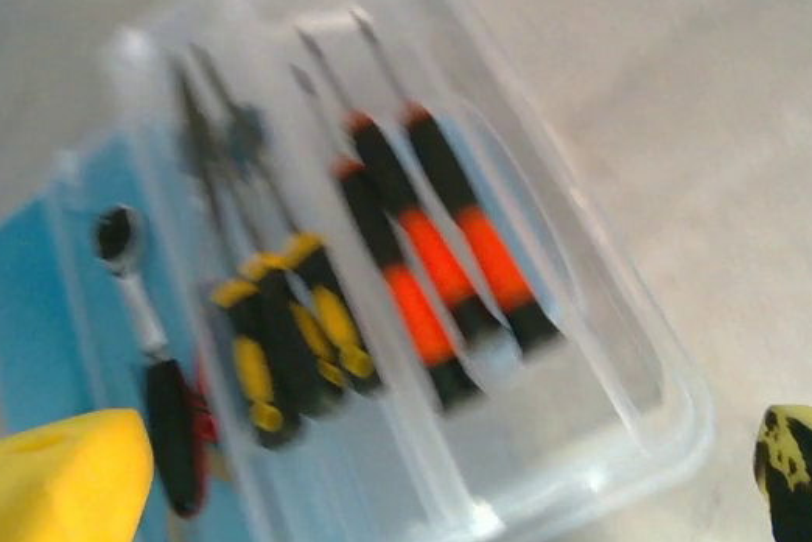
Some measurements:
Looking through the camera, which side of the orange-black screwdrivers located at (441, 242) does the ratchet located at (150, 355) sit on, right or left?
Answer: Left.
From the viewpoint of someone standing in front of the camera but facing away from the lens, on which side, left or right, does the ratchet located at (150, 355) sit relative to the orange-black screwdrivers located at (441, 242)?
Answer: Left.
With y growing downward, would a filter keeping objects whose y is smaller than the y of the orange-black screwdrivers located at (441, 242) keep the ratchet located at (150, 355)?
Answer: No.
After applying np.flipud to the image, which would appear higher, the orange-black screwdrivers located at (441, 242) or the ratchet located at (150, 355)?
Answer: The ratchet.
